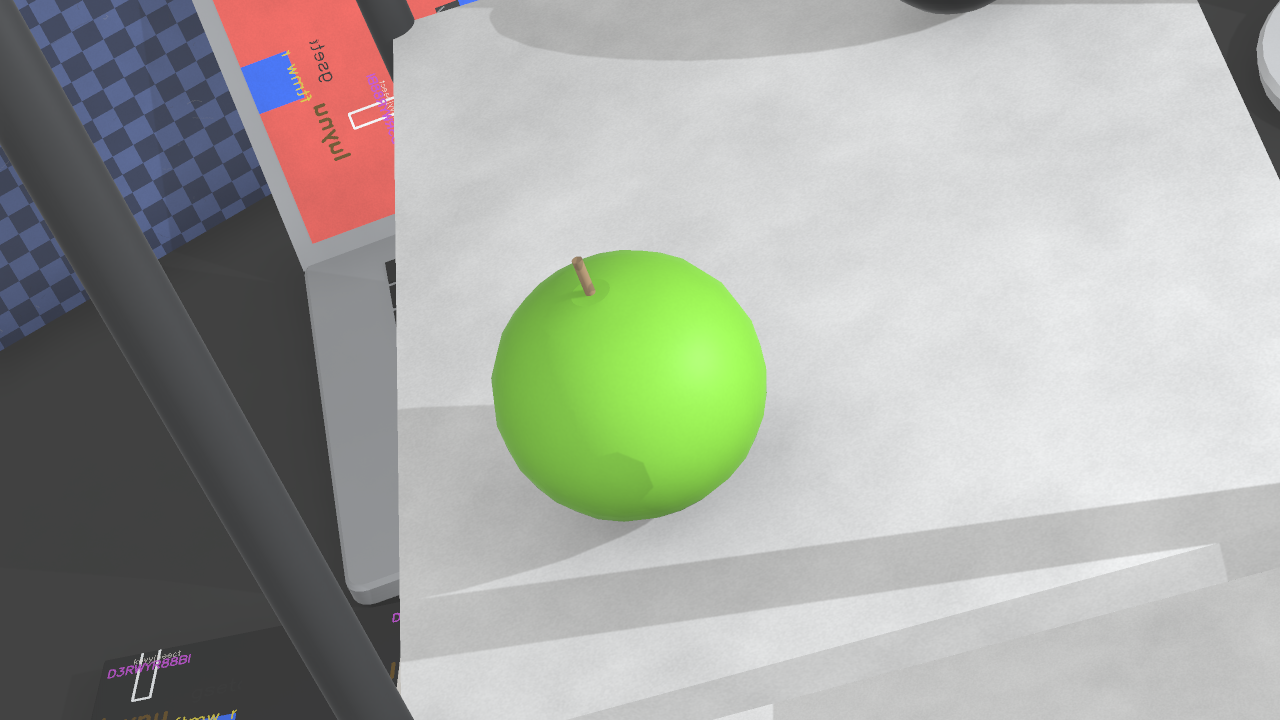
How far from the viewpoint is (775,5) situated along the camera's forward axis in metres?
0.769

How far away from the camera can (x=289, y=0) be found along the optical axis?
1.184m

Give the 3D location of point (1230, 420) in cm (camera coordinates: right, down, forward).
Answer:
(13.5, 1.4, 58.9)

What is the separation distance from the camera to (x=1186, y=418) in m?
0.594

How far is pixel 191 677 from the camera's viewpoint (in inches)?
40.77

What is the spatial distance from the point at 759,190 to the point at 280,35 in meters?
0.532

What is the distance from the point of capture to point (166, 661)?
1.047 m

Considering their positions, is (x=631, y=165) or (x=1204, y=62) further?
(x=631, y=165)

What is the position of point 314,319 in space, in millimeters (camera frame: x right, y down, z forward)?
(-150, -19, 1185)

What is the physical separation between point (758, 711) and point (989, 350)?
329mm

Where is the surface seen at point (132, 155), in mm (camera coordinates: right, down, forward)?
(-246, -99, 1247)

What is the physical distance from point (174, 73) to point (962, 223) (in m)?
0.654

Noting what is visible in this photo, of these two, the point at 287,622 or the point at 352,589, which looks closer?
the point at 287,622

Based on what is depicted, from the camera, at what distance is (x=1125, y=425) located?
0.598 meters

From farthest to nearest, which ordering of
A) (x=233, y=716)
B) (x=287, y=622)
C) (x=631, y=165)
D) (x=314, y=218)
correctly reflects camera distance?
(x=314, y=218)
(x=233, y=716)
(x=631, y=165)
(x=287, y=622)

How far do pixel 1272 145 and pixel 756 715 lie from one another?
13.96 inches

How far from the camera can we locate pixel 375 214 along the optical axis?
121.2cm

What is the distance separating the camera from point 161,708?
1028mm

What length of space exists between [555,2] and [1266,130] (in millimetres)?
415

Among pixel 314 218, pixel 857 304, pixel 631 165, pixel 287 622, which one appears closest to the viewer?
pixel 287 622

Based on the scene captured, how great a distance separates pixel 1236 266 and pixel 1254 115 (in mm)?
505

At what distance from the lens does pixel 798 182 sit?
70.2cm
